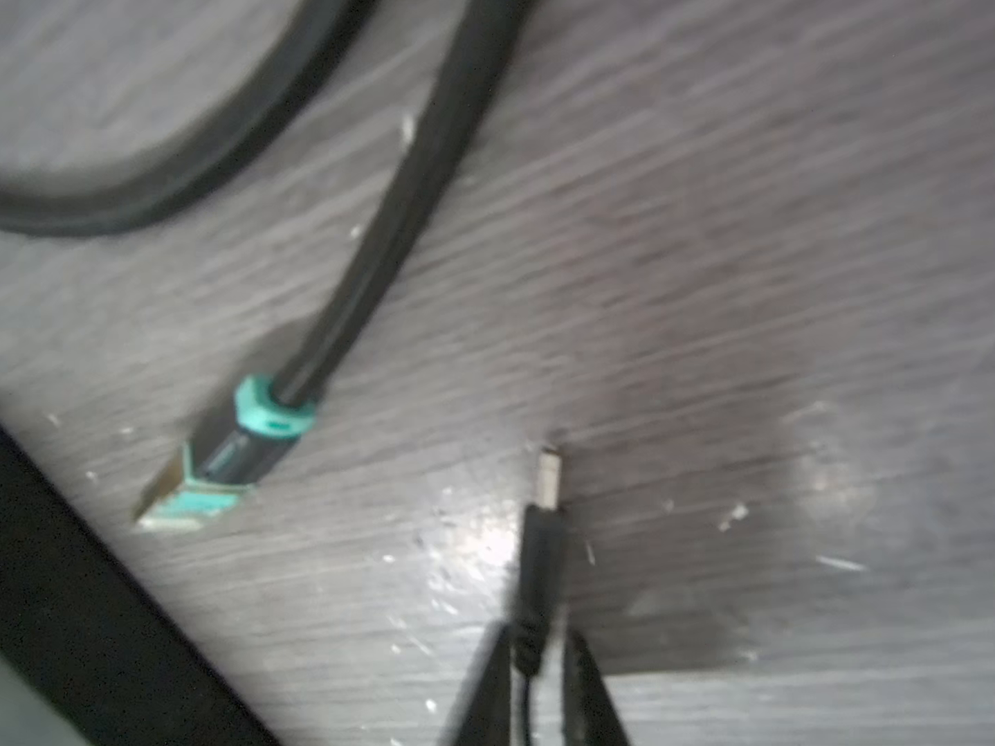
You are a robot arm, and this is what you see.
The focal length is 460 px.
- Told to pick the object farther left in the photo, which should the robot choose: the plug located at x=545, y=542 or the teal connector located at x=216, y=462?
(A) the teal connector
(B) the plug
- (A) the teal connector
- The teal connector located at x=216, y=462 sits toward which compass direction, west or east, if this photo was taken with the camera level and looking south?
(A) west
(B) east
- (B) east
